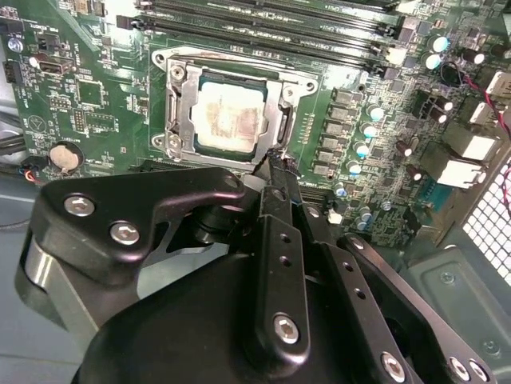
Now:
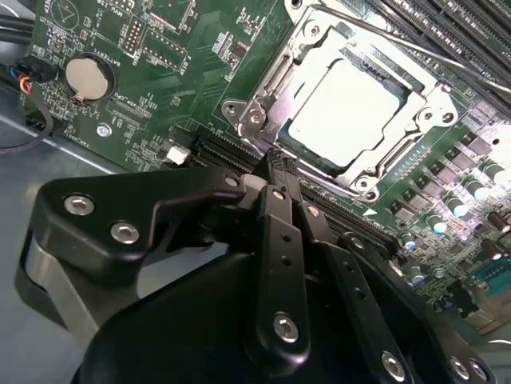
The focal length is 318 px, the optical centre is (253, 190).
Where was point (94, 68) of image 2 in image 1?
[64, 149]
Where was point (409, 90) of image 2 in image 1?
[266, 81]
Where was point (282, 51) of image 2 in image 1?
[166, 93]
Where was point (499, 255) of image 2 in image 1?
[418, 174]
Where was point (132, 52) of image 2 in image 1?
[83, 130]
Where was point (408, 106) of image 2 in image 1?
[271, 92]
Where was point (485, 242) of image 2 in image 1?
[407, 168]
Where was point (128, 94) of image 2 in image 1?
[93, 157]
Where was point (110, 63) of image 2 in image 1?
[74, 142]
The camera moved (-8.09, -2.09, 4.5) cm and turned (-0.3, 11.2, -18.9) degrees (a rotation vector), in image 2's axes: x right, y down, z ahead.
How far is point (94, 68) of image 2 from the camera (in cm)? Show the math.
In image 1: (64, 149)
Lens distortion: small
Corrected for the turn = (64, 149) rotated by (0.3, -11.2, 18.9) degrees = (-2, 62)
Parallax in x = -2 - 94 = -96 px
Pixels from centre = -2 - 253 = -255 px
Depth = (focal length · move right - pixels from centre · move ahead) / parallax = (318 · (-8.09) - (-255) · 4.5) / (-96) = (-2572.62 - (-1147.5)) / (-96) = -1425.12 / (-96) = 14.8 cm
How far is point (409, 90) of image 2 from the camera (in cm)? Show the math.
In image 1: (266, 81)
Lens distortion: small
Corrected for the turn = (266, 81) rotated by (0.3, -11.2, 18.9) degrees = (240, 79)
Parallax in x = 240 - 409 = -169 px
Pixels from centre = 240 - 253 = -13 px
Depth = (focal length · move right - pixels from centre · move ahead) / parallax = (318 · (-8.09) - (-13) · 4.5) / (-169) = (-2572.62 - (-58.5)) / (-169) = -2514.12 / (-169) = 14.9 cm
